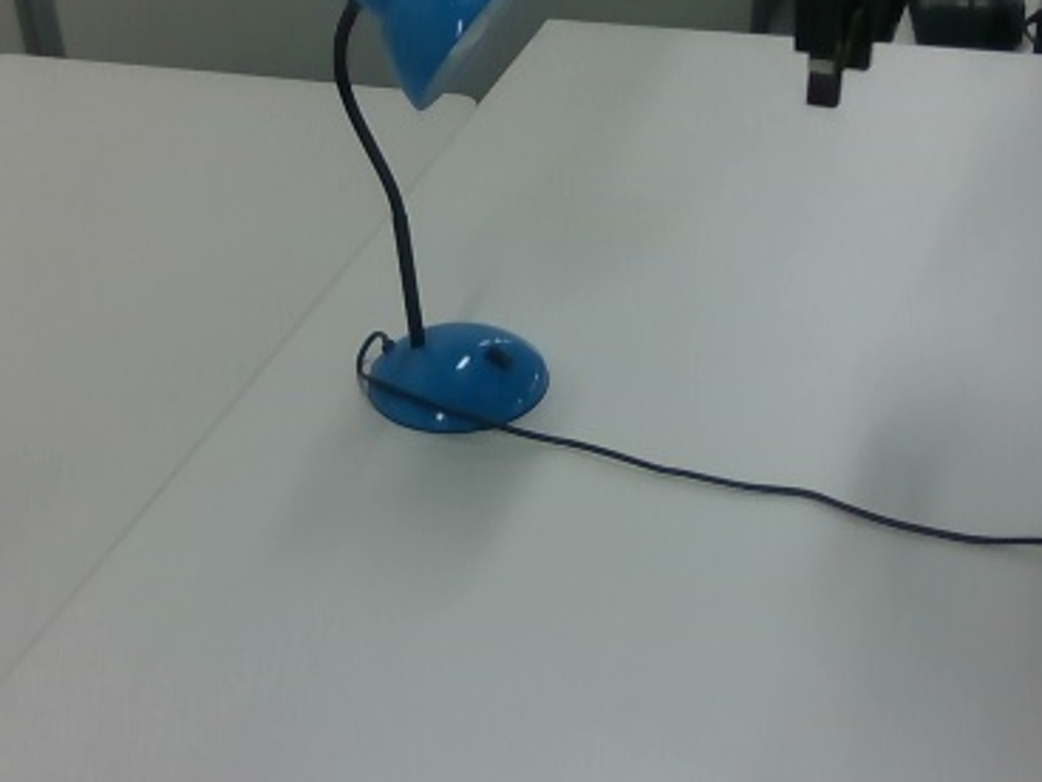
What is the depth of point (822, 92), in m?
1.12
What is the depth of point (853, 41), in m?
1.17
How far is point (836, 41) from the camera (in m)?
1.09
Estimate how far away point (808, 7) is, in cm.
107.0
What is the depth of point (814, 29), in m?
1.11
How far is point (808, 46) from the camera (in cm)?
109.0
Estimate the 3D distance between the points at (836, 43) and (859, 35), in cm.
8.7
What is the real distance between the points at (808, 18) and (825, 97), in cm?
6.5
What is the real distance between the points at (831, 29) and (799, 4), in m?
0.03
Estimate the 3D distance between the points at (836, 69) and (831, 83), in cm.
1.0
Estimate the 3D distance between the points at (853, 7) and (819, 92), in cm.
5.9
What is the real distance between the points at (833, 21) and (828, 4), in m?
0.01
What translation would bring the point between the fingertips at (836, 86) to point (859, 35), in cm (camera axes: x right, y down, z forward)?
1.6, -3.6, 0.5
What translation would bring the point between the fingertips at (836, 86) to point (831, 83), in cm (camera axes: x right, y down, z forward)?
-1.3, 0.7, -4.0
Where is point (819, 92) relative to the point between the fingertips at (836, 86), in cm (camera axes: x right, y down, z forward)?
-1.9, 1.2, -3.6
